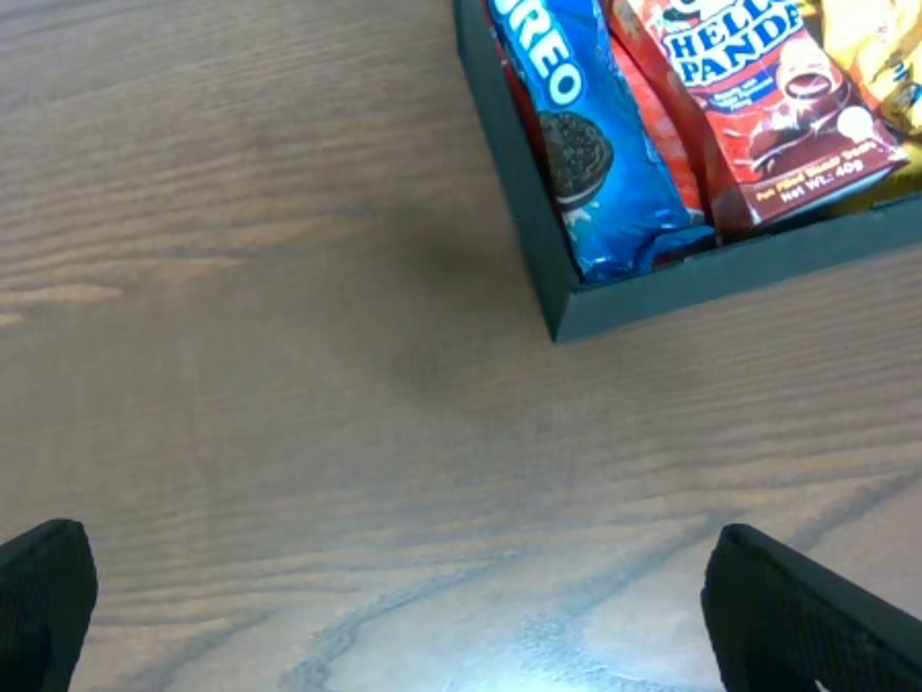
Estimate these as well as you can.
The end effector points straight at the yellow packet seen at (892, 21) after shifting 20.9 centimeters right and 6.4 centimeters up.
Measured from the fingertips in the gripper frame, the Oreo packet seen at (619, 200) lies 8.4 centimeters right, 0.4 centimeters up and 17.2 centimeters forward.
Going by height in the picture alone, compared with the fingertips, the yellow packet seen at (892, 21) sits higher.
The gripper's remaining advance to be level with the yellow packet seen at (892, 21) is 23.4 centimeters.
